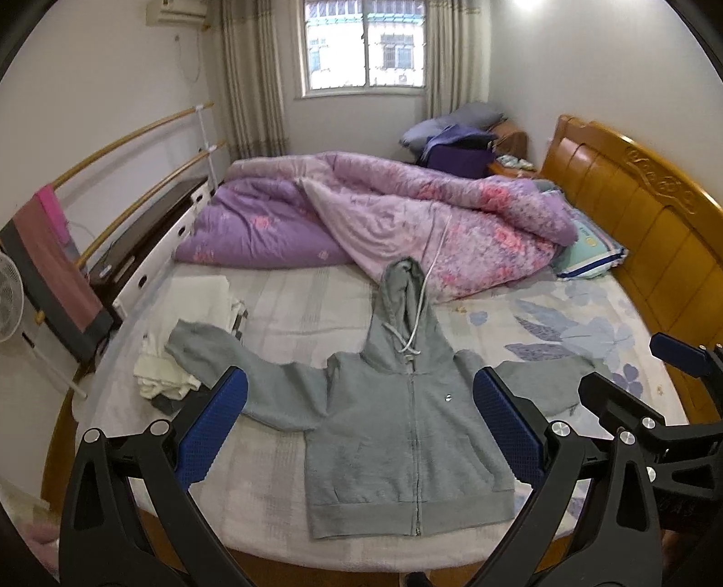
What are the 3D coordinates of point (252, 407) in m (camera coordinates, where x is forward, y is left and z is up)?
(0.599, 0.262, -0.275)

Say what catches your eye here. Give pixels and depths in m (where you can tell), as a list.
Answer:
- pillow (588,252): 0.904 m
- wooden headboard (634,202)
- grey zip hoodie (397,434): 0.566 m
- purple flowered quilt (383,211): 0.995 m

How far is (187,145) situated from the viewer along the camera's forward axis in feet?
7.115

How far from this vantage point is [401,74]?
2.434 meters

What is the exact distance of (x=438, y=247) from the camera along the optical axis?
3.040 ft

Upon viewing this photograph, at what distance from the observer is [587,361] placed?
63.8cm

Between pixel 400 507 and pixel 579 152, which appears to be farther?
pixel 579 152

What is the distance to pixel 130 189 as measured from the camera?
1540 millimetres

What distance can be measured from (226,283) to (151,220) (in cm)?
159.2

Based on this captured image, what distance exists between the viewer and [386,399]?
63.5cm

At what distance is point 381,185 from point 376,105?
6.719ft

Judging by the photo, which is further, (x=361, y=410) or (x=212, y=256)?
(x=212, y=256)

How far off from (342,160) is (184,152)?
1989 mm

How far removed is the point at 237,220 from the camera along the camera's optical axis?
42.64 inches

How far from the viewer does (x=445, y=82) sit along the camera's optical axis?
228.4 cm

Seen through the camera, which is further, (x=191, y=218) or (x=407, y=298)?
(x=191, y=218)

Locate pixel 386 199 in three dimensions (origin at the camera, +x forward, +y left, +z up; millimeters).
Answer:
(1054, -96, 368)

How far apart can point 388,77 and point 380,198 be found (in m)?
2.519
